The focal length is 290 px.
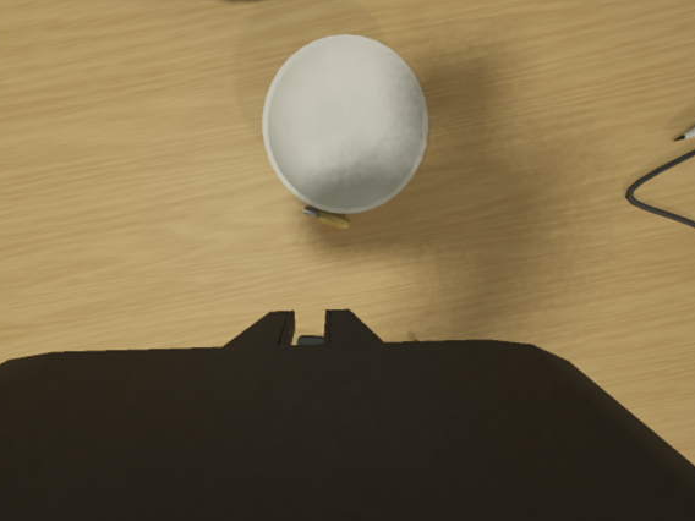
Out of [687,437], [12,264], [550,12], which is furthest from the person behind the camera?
[687,437]

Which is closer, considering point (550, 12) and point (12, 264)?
point (550, 12)

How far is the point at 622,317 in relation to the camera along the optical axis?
23.9 centimetres

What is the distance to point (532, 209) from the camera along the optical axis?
210 mm

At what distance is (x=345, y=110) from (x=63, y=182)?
0.638ft

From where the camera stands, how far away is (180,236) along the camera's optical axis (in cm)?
20.4

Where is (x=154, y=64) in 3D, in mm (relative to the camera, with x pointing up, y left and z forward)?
(121, 118, 172)

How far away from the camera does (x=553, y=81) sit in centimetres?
18.6

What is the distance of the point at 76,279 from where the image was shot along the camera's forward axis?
20.9cm

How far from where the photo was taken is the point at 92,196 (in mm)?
193

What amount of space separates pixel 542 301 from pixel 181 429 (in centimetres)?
26.3

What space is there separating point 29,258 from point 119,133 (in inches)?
4.54

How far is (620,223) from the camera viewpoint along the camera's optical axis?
0.707 feet

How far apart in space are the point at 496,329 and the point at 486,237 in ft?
0.254

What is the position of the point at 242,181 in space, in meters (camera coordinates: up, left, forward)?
(0.054, 0.071, 0.195)

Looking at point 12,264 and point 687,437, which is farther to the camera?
point 687,437

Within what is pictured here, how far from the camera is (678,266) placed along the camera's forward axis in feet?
0.746
